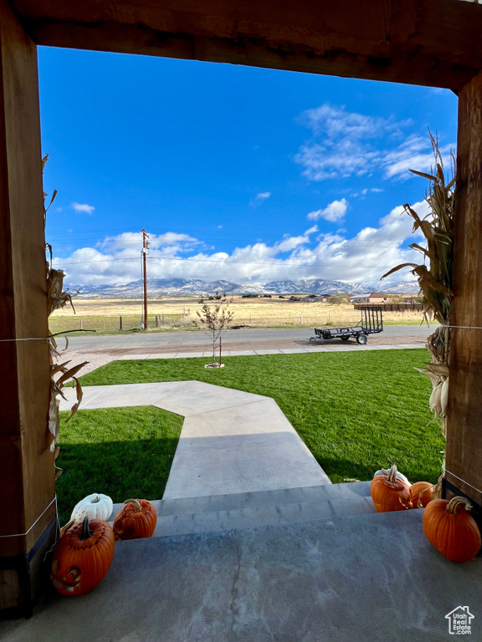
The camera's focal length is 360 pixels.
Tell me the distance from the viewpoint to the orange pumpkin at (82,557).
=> 1.45m
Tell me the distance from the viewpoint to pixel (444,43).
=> 1.53m
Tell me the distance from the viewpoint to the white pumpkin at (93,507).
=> 1.77m
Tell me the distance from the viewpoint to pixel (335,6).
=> 1.49m
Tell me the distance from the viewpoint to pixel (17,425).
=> 1.43m
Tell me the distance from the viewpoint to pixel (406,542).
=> 1.58m
